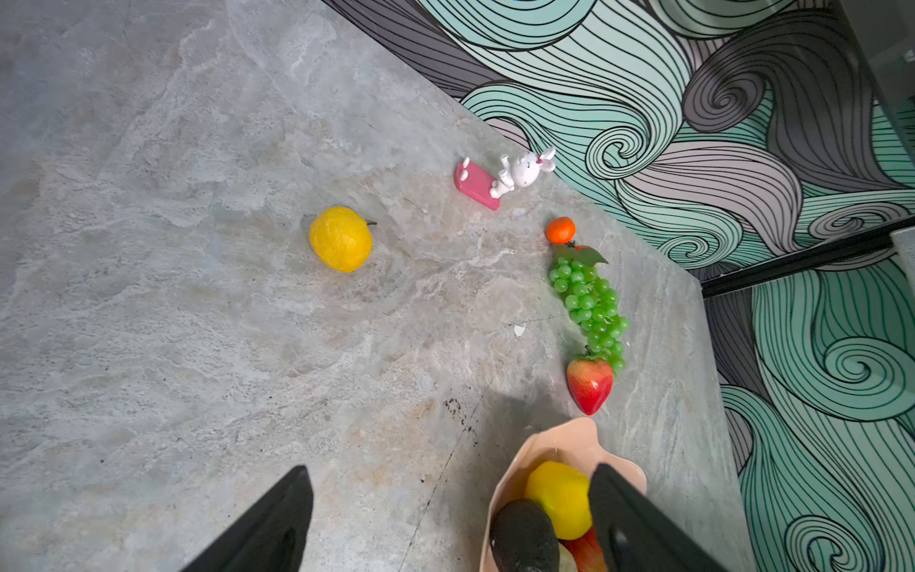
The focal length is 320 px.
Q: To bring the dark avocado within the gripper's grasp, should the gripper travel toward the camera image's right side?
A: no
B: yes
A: B
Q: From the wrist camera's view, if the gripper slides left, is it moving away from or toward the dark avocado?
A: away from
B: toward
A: A
